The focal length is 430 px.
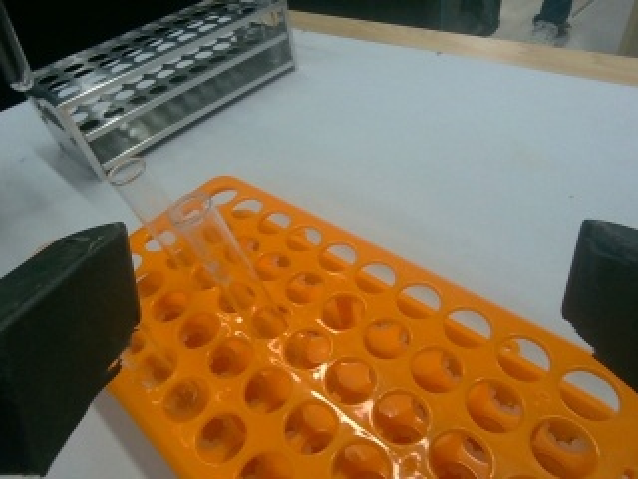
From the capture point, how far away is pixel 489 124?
35.1 centimetres

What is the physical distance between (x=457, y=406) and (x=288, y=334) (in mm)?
70

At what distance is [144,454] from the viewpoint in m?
0.201

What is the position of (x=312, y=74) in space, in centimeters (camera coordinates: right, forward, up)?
(-0.7, 46.9, 17.8)

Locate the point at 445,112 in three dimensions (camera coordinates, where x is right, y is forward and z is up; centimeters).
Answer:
(11.0, 37.4, 11.0)

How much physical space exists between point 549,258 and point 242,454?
19.6 centimetres

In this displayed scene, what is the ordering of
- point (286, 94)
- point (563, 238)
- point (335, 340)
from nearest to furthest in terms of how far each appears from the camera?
point (335, 340) → point (563, 238) → point (286, 94)

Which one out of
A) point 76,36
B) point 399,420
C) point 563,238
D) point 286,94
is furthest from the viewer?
point 76,36

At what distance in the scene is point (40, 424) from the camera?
6.0 centimetres

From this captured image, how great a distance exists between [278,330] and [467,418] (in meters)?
0.079

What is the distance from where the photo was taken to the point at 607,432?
13.6cm

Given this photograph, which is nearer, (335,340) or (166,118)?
(335,340)

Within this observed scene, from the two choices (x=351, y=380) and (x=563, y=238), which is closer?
(x=351, y=380)

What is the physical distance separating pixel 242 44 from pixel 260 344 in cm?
35.0

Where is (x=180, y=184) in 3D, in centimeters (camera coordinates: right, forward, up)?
(-11.4, 35.6, 4.5)

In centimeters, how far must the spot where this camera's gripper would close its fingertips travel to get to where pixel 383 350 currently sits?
7.2

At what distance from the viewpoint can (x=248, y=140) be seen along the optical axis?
1.277 feet

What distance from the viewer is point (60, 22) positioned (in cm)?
73.1

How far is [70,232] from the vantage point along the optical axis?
13.12 inches

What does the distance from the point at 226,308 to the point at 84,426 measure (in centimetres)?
9.9

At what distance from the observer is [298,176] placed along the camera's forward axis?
33.9cm

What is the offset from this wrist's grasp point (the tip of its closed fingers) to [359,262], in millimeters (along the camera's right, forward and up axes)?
(10, 88, -4)

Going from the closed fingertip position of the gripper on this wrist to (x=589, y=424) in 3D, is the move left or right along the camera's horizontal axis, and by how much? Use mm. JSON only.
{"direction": "right", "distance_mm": 78}

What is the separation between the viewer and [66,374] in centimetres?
6.5

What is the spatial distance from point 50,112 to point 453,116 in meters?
0.344

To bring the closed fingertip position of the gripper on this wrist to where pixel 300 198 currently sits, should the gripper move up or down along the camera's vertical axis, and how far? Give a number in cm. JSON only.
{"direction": "up", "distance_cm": 3.6}

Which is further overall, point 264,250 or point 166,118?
point 166,118
